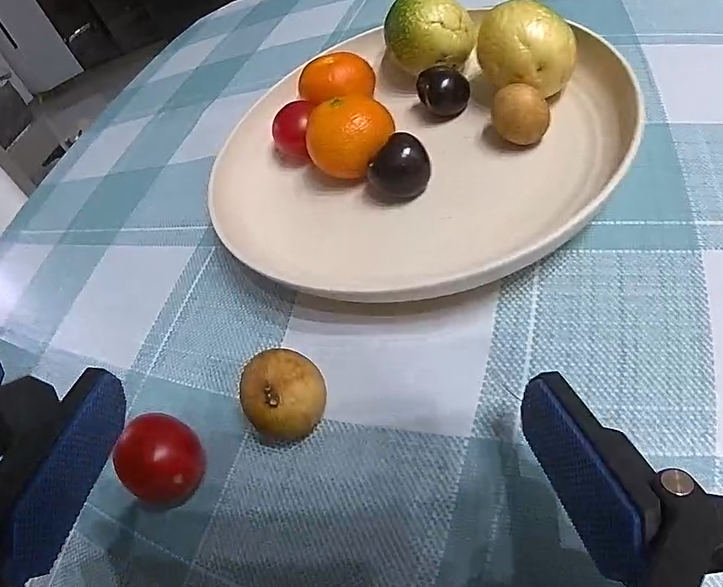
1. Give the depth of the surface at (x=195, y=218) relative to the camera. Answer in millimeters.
The surface at (x=195, y=218) sits about 265 millimeters away.
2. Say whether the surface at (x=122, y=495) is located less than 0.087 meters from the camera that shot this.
No.
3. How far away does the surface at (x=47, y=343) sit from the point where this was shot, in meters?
0.246 meters, roughly.
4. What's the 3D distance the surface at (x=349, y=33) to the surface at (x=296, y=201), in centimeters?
Best guess: 20.0 centimeters.
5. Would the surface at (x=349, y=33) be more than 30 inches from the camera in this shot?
No.
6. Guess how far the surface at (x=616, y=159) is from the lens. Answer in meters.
The camera is 0.165 meters from the surface at (x=616, y=159).
